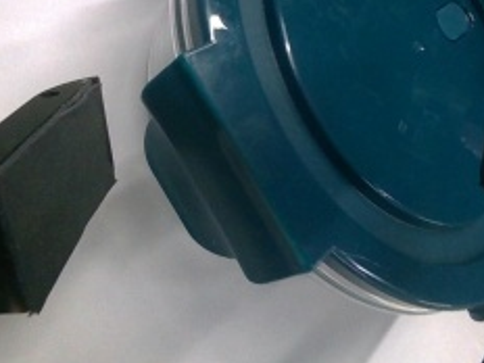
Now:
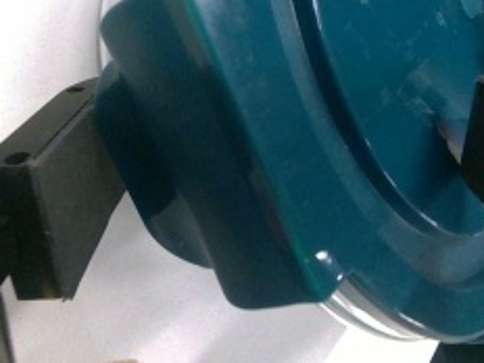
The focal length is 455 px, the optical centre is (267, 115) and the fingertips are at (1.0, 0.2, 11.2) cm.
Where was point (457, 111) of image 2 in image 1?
[444, 124]
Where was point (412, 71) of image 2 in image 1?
[390, 97]
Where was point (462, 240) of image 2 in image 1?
[456, 230]
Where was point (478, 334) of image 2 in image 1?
[476, 305]
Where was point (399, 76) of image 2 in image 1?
[378, 103]
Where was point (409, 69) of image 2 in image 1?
[388, 96]
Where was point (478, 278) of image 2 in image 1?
[475, 259]
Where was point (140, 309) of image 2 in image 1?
[200, 306]
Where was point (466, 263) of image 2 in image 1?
[461, 248]
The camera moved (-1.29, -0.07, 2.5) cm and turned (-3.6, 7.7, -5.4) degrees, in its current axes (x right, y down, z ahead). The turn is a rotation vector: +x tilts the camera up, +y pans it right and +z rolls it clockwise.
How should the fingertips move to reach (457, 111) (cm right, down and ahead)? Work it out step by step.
In image 1: (444, 124)
Lens distortion: small
With the camera's turn undone = (444, 124) rotated by (3.6, -7.7, 5.4) degrees = (377, 109)
Shift in x = 377 - 457 = -80 px
Pixels from centre = 377 - 267 = 110 px
Depth = (focal length × move right - pixels from centre × move ahead) / shift = (455 × (-1.29) - 110 × 2.5) / (-80) = (-586.95 - 275) / (-80) = -861.95 / (-80) = 10.8 cm
Right of the camera = (x - centre x) × depth / focal length = (457 - 267) × 10.8 / 455 = 4.5 cm
Down from the camera = (y - centre y) × depth / focal length = (111 - 115) × 10.8 / 455 = -0.1 cm
Offset = (right, down, depth) - fingertips = (4.5, -0.1, 10.8) - (1.0, 0.2, 11.2) = (3.5, -0.3, -0.4) cm
Is that point where the fingertips would close? maybe
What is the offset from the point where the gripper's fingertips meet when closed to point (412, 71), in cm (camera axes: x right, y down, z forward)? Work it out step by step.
In image 1: (390, 97)
Lens distortion: small
With the camera's turn undone = (390, 97) rotated by (3.6, -7.7, 5.4) degrees = (329, 78)
Shift in x = 329 - 412 = -83 px
Pixels from centre = 329 - 267 = 62 px
Depth = (focal length × move right - pixels from centre × move ahead) / shift = (455 × (-1.29) - 62 × 2.5) / (-83) = (-586.95 - 155) / (-83) = -741.95 / (-83) = 8.9 cm
Right of the camera = (x - centre x) × depth / focal length = (412 - 267) × 8.9 / 455 = 2.8 cm
Down from the camera = (y - centre y) × depth / focal length = (71 - 115) × 8.9 / 455 = -0.9 cm
Offset = (right, down, depth) - fingertips = (2.8, -0.9, 8.9) - (1.0, 0.2, 11.2) = (1.8, -1.1, -2.3) cm
Is that point where the fingertips would close? maybe
